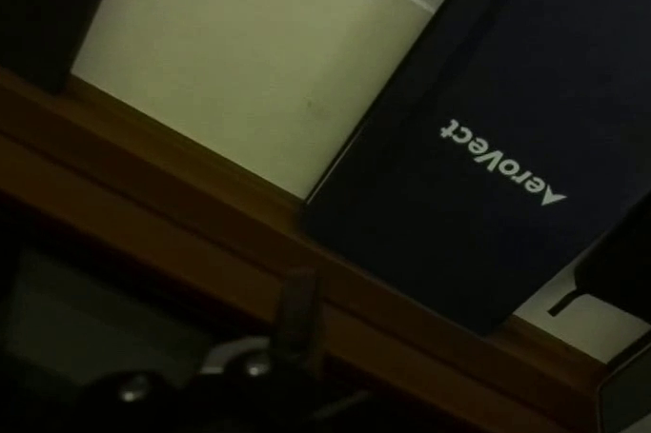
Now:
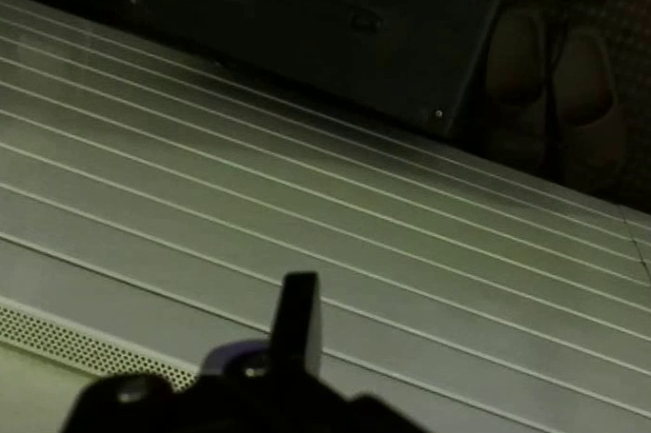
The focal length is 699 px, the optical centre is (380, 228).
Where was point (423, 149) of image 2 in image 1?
out of view
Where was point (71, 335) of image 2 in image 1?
out of view
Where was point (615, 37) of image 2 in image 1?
out of view
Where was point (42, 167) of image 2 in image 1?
out of view
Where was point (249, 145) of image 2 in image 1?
out of view
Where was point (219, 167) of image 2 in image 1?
out of view
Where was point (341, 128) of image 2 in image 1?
out of view
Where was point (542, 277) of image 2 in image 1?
out of view
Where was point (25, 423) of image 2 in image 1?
out of view
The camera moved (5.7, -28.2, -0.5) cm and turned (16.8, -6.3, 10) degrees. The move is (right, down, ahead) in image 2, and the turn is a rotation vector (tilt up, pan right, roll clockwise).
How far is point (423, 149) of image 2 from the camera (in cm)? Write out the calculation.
Same point in image 1: out of view, so can't triangulate
Depth ≈ 107.5 cm
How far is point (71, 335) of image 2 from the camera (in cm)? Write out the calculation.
Same point in image 1: out of view, so can't triangulate
Depth ≈ 50.3 cm
